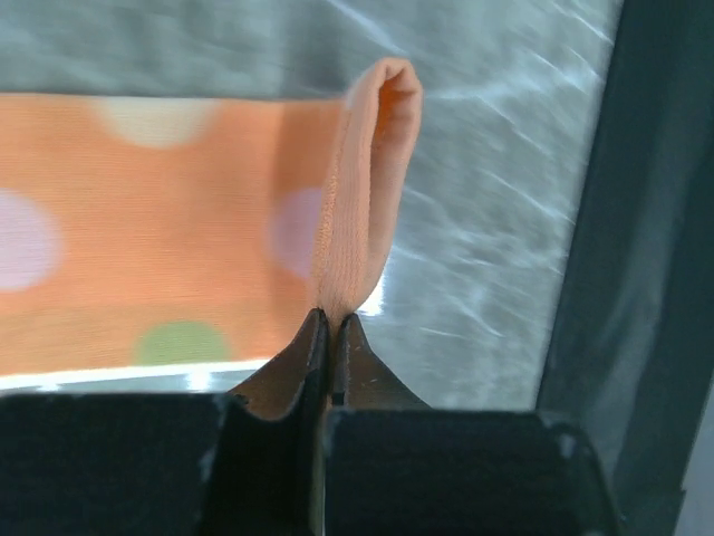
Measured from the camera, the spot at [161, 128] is 19 centimetres away.
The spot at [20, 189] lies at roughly 18 centimetres from the camera.
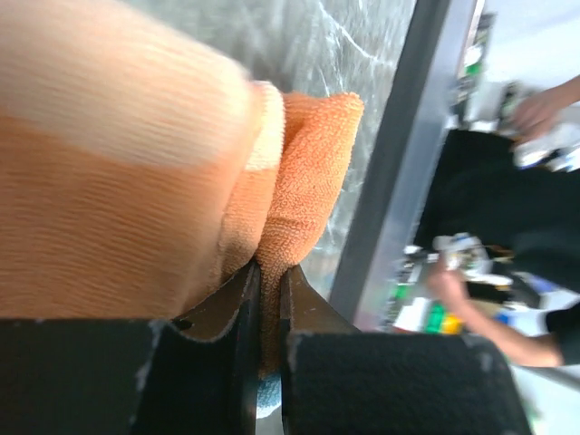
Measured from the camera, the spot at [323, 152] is 12 centimetres away.
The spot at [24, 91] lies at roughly 6 centimetres from the camera.
